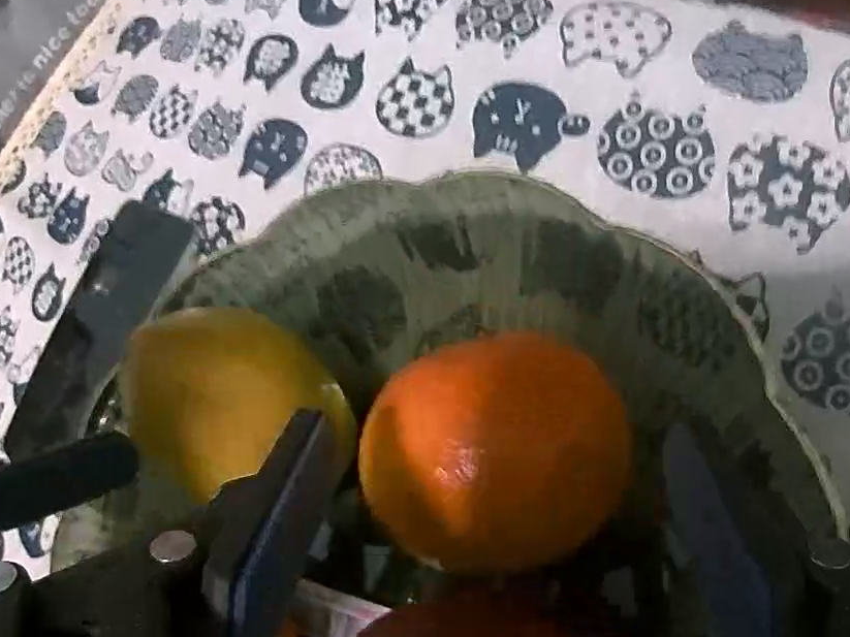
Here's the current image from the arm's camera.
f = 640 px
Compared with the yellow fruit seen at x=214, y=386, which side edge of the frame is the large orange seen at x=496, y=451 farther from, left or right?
left
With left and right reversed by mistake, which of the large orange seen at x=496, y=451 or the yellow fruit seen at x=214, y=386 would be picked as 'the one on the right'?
the yellow fruit
